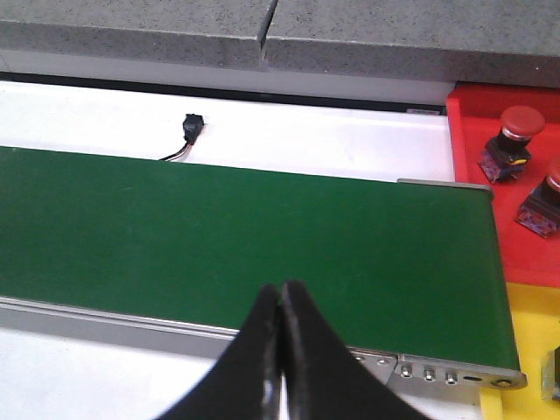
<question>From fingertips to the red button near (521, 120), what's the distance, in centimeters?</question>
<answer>37.3</answer>
